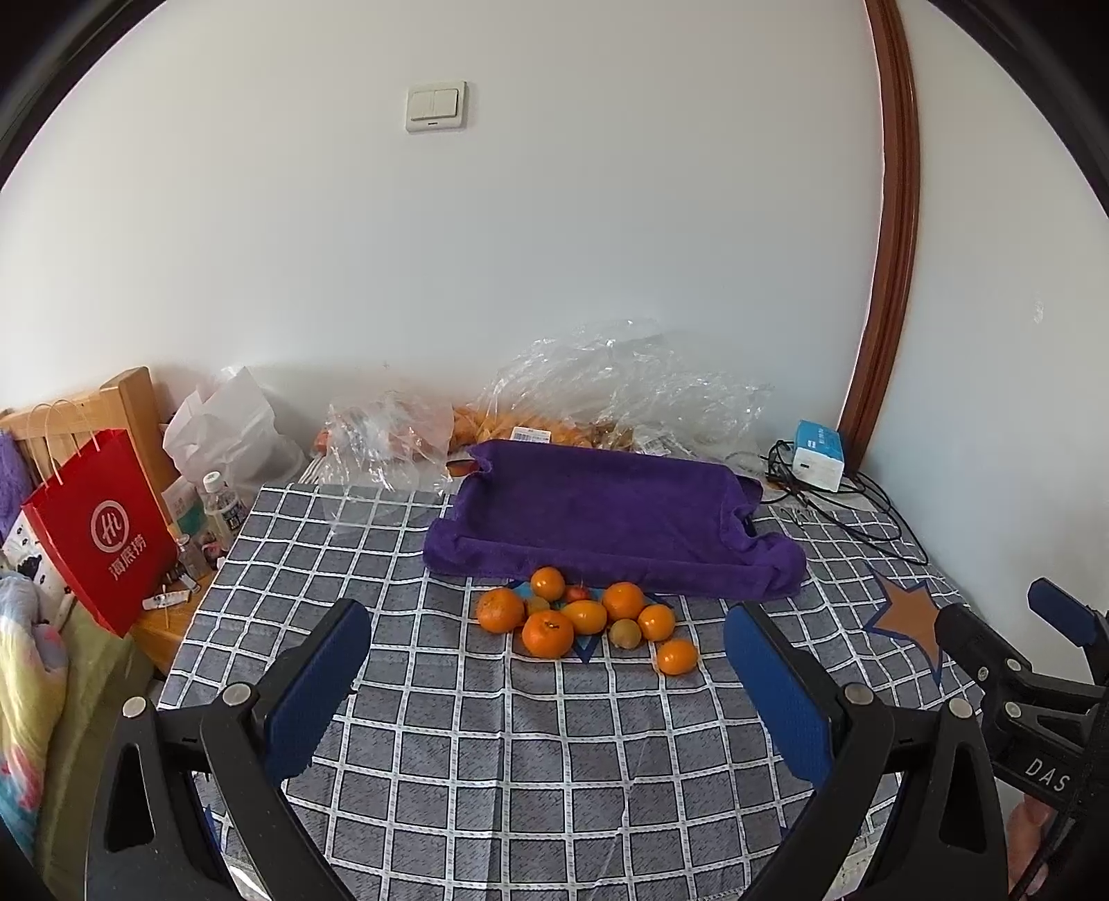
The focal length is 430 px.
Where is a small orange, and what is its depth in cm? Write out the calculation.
Location: (548, 633)
Endpoints: (521, 634), (574, 634)
Apparent size = 574 - 521 = 53 px
Actual size ≈ 4.3 cm
Depth = focal length · actual size / apparent size = 430 · 4.3 / 53 = 34.9 cm
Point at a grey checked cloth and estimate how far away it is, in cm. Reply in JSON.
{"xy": [479, 771], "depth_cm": 24.6}
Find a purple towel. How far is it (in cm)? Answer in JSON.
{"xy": [606, 518], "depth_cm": 49.7}
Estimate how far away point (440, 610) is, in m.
0.364
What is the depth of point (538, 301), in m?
0.602
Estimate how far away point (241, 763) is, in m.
0.044
